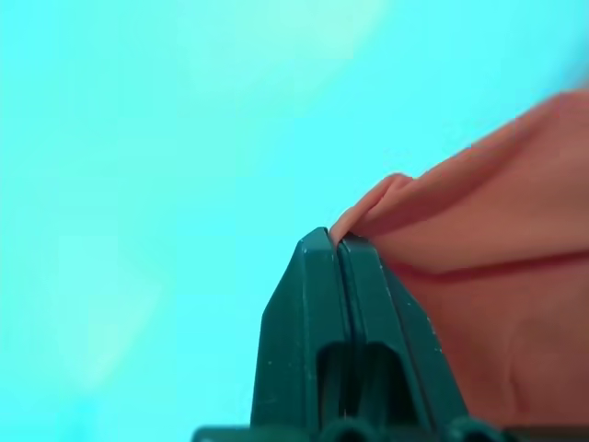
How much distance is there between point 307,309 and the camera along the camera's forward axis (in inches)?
2.58

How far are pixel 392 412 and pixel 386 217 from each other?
0.05m

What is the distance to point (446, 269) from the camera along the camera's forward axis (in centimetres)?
9.8

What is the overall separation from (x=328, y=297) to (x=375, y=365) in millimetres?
14

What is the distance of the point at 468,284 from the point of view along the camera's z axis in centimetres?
10.1

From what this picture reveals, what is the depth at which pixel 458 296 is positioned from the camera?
3.95 inches

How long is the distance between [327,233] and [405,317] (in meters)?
0.03

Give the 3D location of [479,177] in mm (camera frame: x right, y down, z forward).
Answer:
(48, -12, 94)

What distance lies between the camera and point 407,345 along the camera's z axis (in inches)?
2.40

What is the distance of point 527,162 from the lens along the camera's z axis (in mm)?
97

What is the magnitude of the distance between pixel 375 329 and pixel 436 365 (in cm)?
1.1

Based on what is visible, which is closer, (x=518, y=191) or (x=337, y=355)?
(x=337, y=355)

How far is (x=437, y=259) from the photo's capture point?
0.316 ft

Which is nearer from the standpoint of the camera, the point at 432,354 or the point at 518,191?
the point at 432,354

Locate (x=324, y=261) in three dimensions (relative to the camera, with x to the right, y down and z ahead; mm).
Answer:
(6, 8, 76)

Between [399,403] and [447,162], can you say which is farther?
[447,162]

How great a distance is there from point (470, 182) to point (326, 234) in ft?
0.13

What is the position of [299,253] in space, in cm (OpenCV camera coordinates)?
(0.1, 0.7, 8.2)

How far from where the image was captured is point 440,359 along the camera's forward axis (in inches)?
2.38

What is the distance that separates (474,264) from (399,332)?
4.7 centimetres

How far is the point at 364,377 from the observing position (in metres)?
0.06
